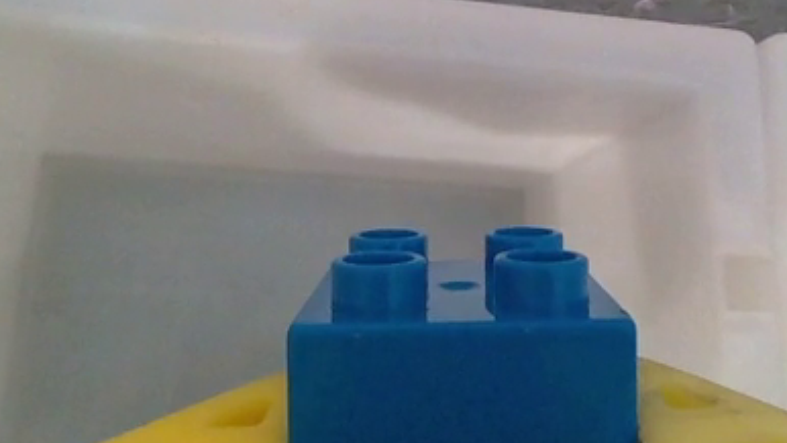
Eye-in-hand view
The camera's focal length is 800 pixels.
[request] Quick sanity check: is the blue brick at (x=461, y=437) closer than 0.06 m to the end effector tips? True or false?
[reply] True.
